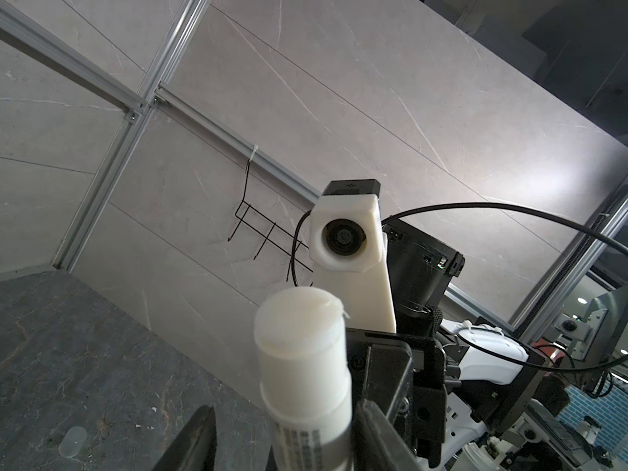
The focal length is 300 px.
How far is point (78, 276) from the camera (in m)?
0.781
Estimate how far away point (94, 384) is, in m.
0.512
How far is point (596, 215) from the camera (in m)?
0.668
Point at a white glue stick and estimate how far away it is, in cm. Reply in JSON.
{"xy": [299, 327], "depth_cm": 7.0}
